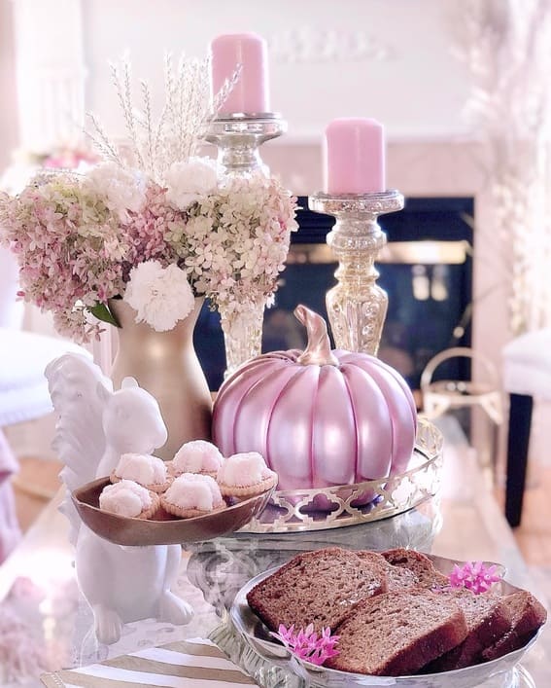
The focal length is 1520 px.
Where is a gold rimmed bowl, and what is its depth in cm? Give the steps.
Position in the image: (162, 521)
Edges: (79, 515), (256, 517)
Span in pixels = √((256 − 79)² + (517 − 515)²) = 177 px
Actual span ≈ 14.6 cm
Depth = focal length × actual span / span in pixels = 1520 × 14.6 / 177 = 125.4 cm
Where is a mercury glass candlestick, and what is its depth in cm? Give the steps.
Position in the image: (243, 163)
Edges: (227, 376), (245, 113)
Span in pixels = √((245 − 227)² + (376 − 113)²) = 264 px
Actual span ≈ 29.5 cm
Depth = focal length × actual span / span in pixels = 1520 × 29.5 / 264 = 169.8 cm
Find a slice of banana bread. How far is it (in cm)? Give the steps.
Position in the image: (318, 588)
Edges: (252, 608), (386, 566)
Span in pixels = √((386 − 252)² + (608 − 566)²) = 140 px
Actual span ≈ 11.9 cm
Depth = focal length × actual span / span in pixels = 1520 × 11.9 / 140 = 129.2 cm
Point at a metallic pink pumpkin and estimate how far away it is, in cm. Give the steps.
Position in the image: (318, 413)
Edges: (217, 399), (415, 428)
Span in pixels = √((415 − 217)² + (428 − 399)²) = 200 px
Actual span ≈ 19.7 cm
Depth = focal length × actual span / span in pixels = 1520 × 19.7 / 200 = 149.7 cm
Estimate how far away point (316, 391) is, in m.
1.482
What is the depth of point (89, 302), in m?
1.453
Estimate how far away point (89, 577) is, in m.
1.329
